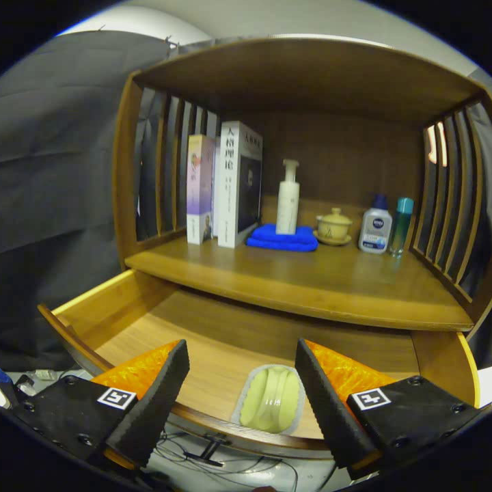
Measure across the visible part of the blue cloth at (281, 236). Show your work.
Physical size ≈ 12.6 cm
Endpoints: (250, 235), (317, 239)
Size in pixels = √((317 - 250)² + (239 - 235)²) = 67 px
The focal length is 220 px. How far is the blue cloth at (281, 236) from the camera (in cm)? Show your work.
Depth = focal length · physical size / size in pixels = 220 · 12.6 / 67 = 41.4 cm
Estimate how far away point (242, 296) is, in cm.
26.0
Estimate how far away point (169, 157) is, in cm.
39.4
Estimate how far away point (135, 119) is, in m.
0.269
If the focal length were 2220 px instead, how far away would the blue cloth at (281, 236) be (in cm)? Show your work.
Depth = focal length · physical size / size in pixels = 2220 · 12.6 / 67 = 417.5 cm
